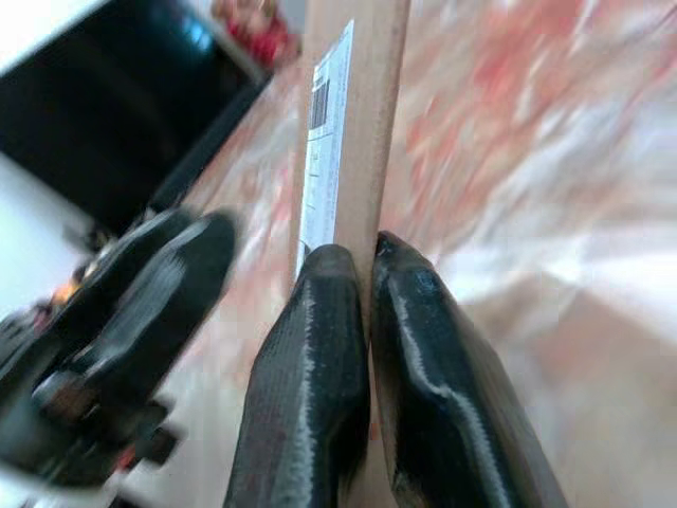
> Find the depth of point [379, 163]. In mm, please.
87 mm
> Estimate depth: point [557, 258]. In mm, please.
195 mm
> Compute the norm of the vector from point [464, 170] to point [573, 320]. In mm, please.
158 mm
> 600 mm: is point [426, 177] farther than that from the camera? Write 1 for yes and 0 for no.
0
> So how far away from us is point [464, 170] in this picture, in mm?
303 mm
> Please tell me the depth of point [403, 255] as seen from the camera. In mm, please.
80 mm
> From where this photo was taken, how far away is point [573, 320], in mm?
169 mm
